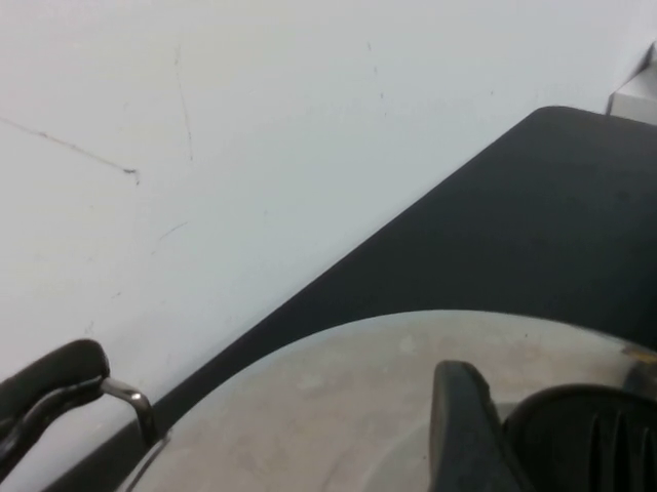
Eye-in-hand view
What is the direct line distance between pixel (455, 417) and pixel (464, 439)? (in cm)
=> 0.6
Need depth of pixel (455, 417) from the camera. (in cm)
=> 8.9
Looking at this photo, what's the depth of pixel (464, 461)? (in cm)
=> 7.8
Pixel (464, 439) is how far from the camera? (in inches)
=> 3.3
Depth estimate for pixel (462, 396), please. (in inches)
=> 3.8
